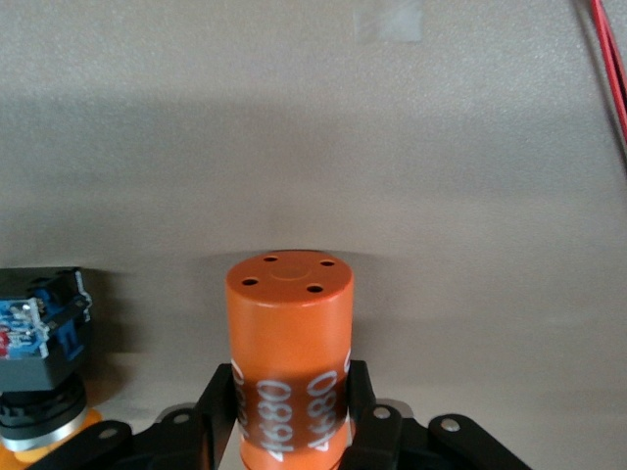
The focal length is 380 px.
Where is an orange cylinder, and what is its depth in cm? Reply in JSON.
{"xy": [288, 298], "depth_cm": 11.9}
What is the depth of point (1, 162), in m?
0.141
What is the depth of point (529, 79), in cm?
13.6
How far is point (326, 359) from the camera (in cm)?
12.6
